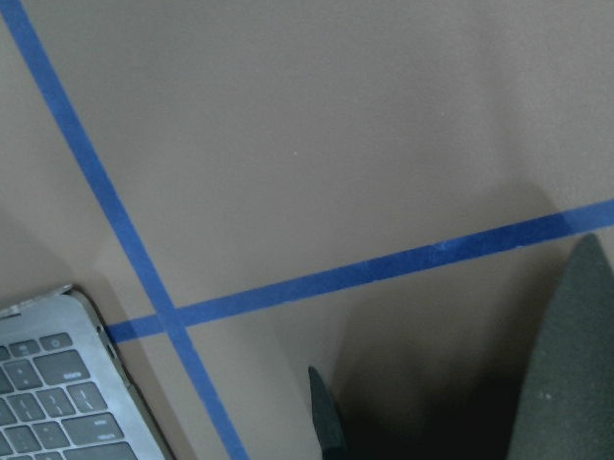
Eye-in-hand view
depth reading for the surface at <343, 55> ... 6.1 in.
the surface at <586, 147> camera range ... 6.1 in.
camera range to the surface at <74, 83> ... 6.9 in.
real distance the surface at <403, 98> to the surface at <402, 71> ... 0.4 in.
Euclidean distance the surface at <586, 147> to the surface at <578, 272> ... 1.8 in.
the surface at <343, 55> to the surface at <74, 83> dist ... 4.1 in.
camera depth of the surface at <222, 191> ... 7.1 in.
